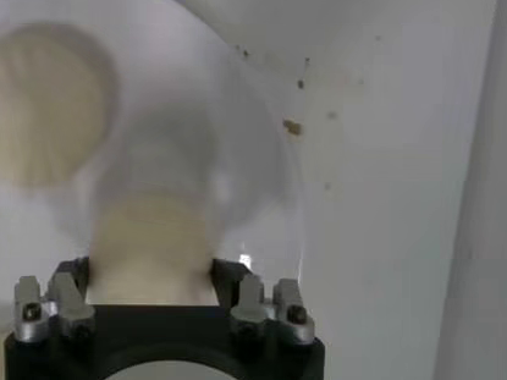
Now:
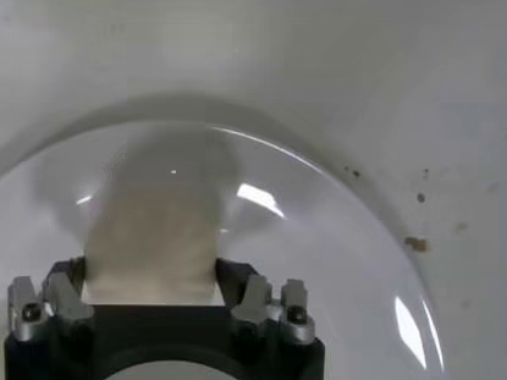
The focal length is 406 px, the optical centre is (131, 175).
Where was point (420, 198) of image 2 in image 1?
[300, 85]
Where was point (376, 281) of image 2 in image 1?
[252, 154]
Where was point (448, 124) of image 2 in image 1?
[332, 17]
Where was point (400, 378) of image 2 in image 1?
[264, 246]
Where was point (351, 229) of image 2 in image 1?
[234, 101]
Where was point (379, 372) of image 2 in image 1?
[247, 241]
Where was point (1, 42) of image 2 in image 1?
out of view
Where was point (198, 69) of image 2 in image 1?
out of view
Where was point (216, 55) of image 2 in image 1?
out of view
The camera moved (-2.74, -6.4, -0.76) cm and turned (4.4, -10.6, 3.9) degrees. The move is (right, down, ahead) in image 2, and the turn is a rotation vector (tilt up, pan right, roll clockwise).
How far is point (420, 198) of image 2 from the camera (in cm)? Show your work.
Same point in image 1: (300, 85)
Lens distortion: small
With the camera's turn undone = (300, 85) rotated by (-4.4, 10.6, -3.9) degrees = (387, 95)
Parallax in y = 95 - 198 = -103 px
Pixels from centre = 95 - 175 = -80 px
Depth = (focal length * move down - pixels from centre * move ahead) / parallax = (406 * (-6.4) - (-80) * (-0.76)) / (-103) = (-2598.4 - 60.8) / (-103) = -2659.2 / (-103) = 25.8 cm
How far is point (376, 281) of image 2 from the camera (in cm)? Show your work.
Same point in image 1: (252, 154)
Lens distortion: small
With the camera's turn undone = (252, 154) rotated by (-4.4, 10.6, -3.9) degrees = (338, 173)
Parallax in y = 173 - 281 = -108 px
Pixels from centre = 173 - 175 = -2 px
Depth = (focal length * move down - pixels from centre * move ahead) / parallax = (406 * (-6.4) - (-2) * (-0.76)) / (-108) = (-2598.4 - 1.52) / (-108) = -2599.92 / (-108) = 24.1 cm
